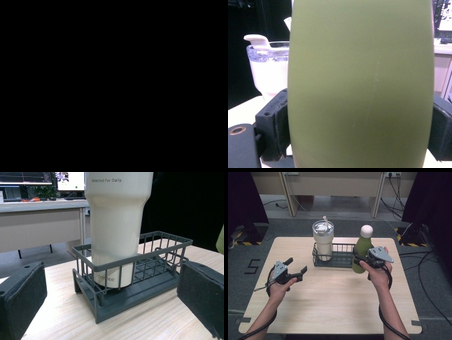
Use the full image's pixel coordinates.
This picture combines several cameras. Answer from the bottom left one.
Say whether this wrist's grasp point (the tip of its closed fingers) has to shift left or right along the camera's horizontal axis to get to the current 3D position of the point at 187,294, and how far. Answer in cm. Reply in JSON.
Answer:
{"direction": "right", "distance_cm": 4.1}

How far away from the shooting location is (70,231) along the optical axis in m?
1.615

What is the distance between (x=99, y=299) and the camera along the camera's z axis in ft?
0.846

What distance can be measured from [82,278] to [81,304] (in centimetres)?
6.0

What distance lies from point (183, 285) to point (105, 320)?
0.622ft

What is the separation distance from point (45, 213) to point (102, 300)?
54.28 inches

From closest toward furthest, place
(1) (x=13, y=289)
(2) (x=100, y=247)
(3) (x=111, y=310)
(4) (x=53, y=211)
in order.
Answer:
(1) (x=13, y=289) < (2) (x=100, y=247) < (3) (x=111, y=310) < (4) (x=53, y=211)

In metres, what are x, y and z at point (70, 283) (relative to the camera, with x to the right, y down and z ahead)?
(-0.098, 0.063, 0.349)

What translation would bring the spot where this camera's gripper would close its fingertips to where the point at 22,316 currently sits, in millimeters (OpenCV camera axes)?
(-42, 21, -46)

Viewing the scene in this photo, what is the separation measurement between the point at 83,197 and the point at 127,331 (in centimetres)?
192.9

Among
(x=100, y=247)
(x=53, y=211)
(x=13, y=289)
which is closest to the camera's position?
(x=13, y=289)

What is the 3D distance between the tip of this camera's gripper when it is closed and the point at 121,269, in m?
0.123

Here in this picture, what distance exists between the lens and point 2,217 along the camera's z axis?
1.192m

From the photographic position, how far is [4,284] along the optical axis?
0.211 ft

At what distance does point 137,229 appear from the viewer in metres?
0.230

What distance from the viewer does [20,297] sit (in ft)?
0.215

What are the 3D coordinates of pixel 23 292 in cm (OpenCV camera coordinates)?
(-4.2, 1.7, 6.8)

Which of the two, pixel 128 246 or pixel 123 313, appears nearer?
pixel 128 246

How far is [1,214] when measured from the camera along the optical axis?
3.866 feet

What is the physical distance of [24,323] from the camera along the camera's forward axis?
6.9 centimetres

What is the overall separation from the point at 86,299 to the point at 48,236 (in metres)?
1.356

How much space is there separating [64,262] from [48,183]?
95.1 cm

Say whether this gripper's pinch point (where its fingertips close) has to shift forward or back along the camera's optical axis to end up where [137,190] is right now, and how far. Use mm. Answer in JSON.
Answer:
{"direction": "forward", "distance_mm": 78}

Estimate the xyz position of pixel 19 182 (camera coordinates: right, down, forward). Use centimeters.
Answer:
(-97.0, -77.4, 150.6)

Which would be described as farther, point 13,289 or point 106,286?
point 106,286

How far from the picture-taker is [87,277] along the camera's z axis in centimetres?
24.8

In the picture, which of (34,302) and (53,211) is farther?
(53,211)
